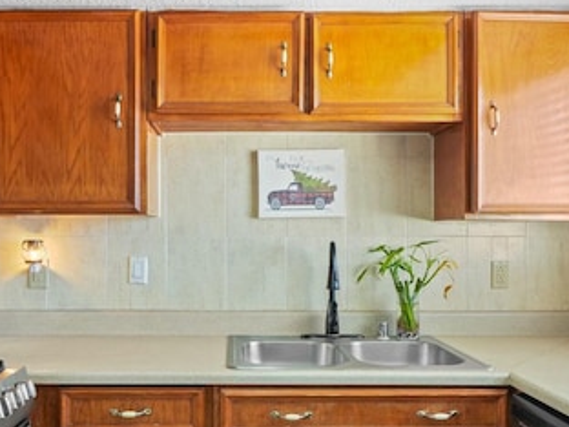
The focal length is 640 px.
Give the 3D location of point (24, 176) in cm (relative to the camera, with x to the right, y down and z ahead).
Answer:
(-88, -13, 209)

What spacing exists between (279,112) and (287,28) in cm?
28

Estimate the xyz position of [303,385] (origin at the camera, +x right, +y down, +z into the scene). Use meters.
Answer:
(0.05, 0.50, 1.81)

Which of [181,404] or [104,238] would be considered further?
[104,238]

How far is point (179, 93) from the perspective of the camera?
7.01ft

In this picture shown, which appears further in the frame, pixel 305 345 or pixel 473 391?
pixel 305 345

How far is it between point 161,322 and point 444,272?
1.12 meters

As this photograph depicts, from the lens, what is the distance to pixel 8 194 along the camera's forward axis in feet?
6.83

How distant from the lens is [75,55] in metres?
2.12

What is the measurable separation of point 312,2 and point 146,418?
1392 mm

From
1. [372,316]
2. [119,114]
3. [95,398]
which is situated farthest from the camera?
[372,316]

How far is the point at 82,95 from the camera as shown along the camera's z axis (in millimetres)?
2115

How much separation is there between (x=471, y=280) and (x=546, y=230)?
34cm

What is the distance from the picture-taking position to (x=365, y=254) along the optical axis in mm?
2501

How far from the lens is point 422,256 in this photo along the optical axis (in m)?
2.53

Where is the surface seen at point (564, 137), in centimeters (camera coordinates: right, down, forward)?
(92, -24, 221)

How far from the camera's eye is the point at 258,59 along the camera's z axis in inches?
84.7

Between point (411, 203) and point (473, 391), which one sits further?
point (411, 203)

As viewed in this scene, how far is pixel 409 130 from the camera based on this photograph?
249cm

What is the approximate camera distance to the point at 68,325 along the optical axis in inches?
93.8

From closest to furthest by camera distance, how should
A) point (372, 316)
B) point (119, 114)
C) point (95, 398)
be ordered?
1. point (95, 398)
2. point (119, 114)
3. point (372, 316)

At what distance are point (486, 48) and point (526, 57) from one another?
138 mm

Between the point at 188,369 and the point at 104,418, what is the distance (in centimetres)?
28
